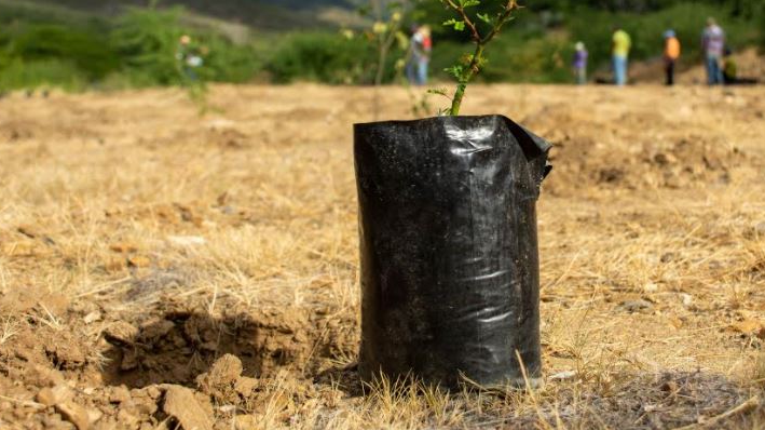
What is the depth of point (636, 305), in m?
3.088
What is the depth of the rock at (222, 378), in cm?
243.8
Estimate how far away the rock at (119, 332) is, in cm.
294.3
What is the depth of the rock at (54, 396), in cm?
217.7
